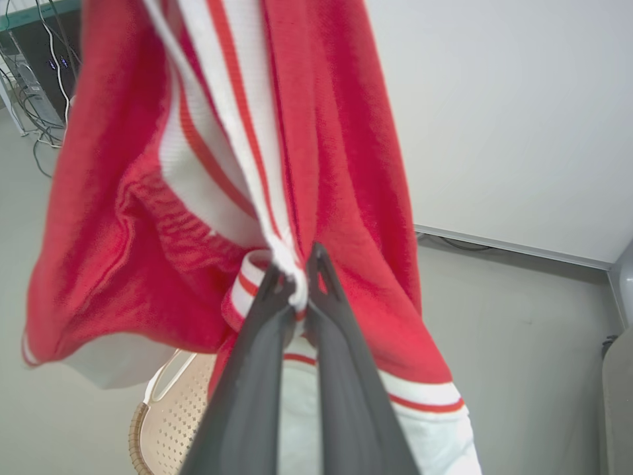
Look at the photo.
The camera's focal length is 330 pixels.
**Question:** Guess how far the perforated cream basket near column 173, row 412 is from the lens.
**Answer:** 0.430 m

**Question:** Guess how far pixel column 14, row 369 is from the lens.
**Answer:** 0.597 m

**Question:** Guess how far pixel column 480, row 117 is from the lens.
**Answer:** 0.509 m

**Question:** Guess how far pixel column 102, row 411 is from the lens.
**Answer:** 0.530 m

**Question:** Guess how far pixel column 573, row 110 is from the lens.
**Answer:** 0.455 m

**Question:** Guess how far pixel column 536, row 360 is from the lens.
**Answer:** 0.547 m

